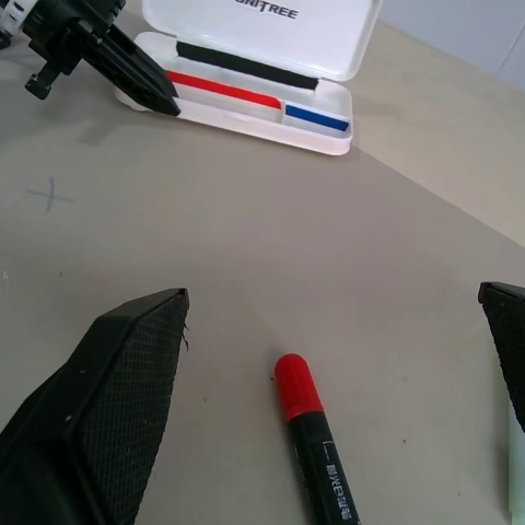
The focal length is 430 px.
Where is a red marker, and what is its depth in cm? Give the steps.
Position in the image: (313, 436)
Endpoints: (294, 448), (331, 436)
Span in the image = √((331 − 294)² + (448 − 436)²) = 39 px
Physical span ≈ 1.7 cm
Depth = focal length × physical span ÷ span in the image = 430 × 1.7 ÷ 39 = 18.7 cm
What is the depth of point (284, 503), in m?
0.18
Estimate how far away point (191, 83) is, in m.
0.36
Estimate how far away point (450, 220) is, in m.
0.36
